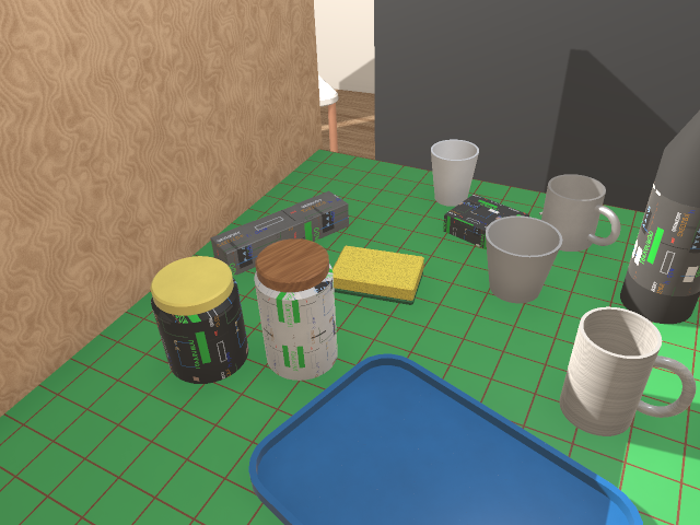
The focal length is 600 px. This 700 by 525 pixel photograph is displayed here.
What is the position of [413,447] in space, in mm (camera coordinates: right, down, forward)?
(59, 171, 560)

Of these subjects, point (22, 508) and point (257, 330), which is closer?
point (22, 508)

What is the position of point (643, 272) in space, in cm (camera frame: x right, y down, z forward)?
(31.9, 1.1, 67.2)

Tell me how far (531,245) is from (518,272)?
0.071m

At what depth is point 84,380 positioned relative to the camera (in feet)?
2.102

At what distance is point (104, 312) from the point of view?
2.290 ft

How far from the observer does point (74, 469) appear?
21.66 inches

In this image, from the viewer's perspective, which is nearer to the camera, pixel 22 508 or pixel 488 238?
pixel 22 508

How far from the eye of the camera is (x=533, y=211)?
2.903 ft

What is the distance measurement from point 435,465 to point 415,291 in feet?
0.764

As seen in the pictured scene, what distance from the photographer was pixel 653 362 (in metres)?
0.526

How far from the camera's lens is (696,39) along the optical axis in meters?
0.964

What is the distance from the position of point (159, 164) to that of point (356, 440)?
0.401 metres

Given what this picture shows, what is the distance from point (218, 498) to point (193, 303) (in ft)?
0.580

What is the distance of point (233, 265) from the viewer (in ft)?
2.532

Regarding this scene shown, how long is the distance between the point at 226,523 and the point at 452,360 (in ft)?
0.931

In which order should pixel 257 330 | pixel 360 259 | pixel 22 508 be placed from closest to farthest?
pixel 22 508 → pixel 257 330 → pixel 360 259

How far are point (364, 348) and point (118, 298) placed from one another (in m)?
0.303

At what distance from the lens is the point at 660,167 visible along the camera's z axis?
2.052 ft

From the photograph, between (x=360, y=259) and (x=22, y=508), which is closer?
(x=22, y=508)

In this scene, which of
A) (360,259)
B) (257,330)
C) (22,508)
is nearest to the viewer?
(22,508)

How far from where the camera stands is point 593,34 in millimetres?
1023

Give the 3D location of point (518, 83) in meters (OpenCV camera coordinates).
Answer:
(0.309, -0.328, 1.123)
